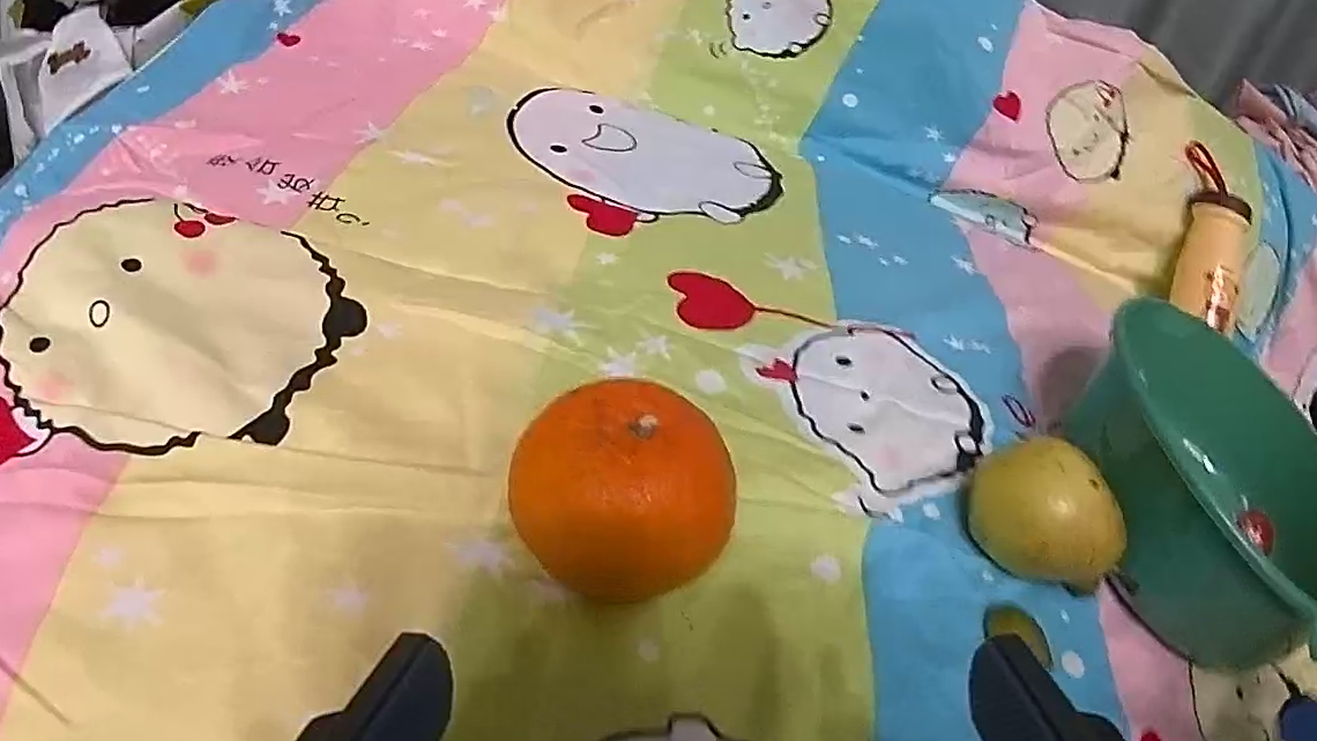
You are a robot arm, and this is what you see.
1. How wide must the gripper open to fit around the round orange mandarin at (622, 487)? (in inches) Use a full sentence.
The true width of the round orange mandarin at (622, 487) is 2.5 in.
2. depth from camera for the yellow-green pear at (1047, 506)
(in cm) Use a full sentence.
In camera coordinates, the yellow-green pear at (1047, 506) has a depth of 23.8 cm.
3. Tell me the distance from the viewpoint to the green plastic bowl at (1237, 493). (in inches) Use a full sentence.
Seen from the camera, the green plastic bowl at (1237, 493) lies at a depth of 14.1 in.
